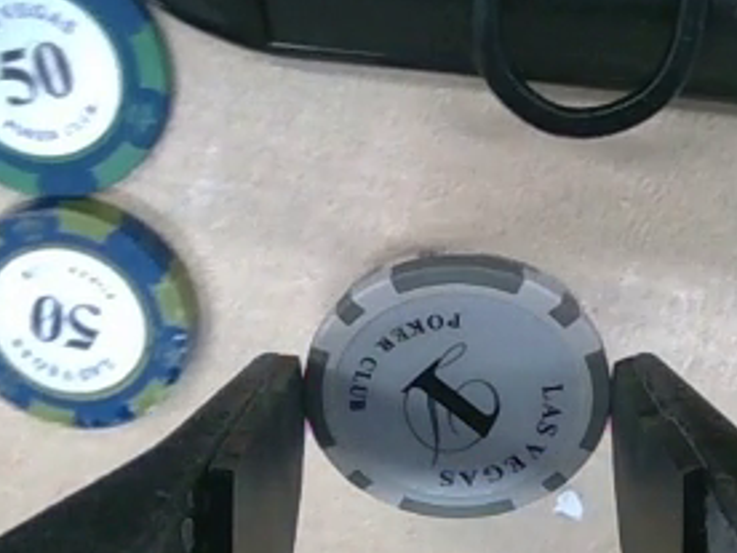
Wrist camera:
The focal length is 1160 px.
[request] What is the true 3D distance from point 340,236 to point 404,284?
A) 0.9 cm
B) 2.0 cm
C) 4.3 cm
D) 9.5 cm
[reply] C) 4.3 cm
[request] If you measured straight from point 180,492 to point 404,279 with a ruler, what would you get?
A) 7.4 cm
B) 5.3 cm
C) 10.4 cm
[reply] B) 5.3 cm
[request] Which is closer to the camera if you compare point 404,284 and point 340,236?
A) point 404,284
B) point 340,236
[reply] A) point 404,284
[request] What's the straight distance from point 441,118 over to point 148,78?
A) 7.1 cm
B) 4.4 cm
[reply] B) 4.4 cm
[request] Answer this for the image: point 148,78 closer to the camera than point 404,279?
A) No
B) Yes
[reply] A) No
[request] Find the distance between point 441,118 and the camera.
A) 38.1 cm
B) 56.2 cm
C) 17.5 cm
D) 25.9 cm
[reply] C) 17.5 cm
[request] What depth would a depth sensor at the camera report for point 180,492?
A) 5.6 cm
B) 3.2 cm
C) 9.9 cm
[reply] C) 9.9 cm
